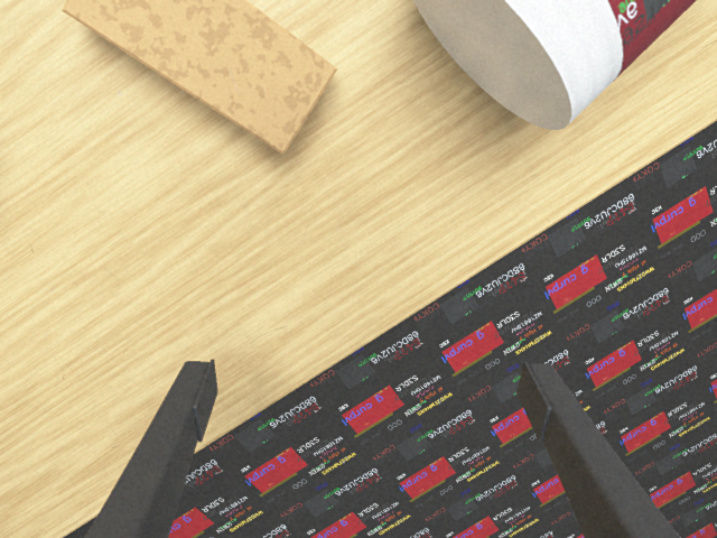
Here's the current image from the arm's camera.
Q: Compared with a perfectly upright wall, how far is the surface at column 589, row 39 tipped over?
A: About 76 degrees
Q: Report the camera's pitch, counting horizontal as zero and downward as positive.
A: About 66 degrees
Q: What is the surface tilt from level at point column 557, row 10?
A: About 6 degrees
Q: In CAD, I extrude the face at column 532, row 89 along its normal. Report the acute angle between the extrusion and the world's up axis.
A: About 90 degrees
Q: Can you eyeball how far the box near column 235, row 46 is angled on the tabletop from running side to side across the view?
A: About 35 degrees
